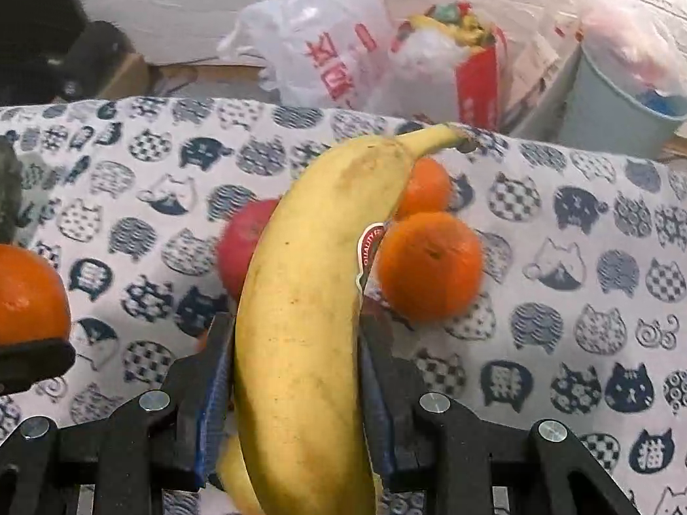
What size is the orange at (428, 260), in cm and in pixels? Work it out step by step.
Physical size ≈ 6.2 cm
Edge pixels: (416, 213), (443, 318)
Apparent size = sqrt((443 - 416)^2 + (318 - 213)^2) = 108 px
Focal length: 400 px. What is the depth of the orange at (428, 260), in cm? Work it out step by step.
Depth = focal length * physical size / apparent size = 400 * 6.2 / 108 = 23.0 cm
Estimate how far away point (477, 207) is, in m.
0.267
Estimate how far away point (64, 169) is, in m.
0.353
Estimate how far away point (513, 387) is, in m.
0.210
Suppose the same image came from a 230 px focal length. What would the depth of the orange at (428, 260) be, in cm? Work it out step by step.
Depth = focal length * physical size / apparent size = 230 * 6.2 / 108 = 13.2 cm
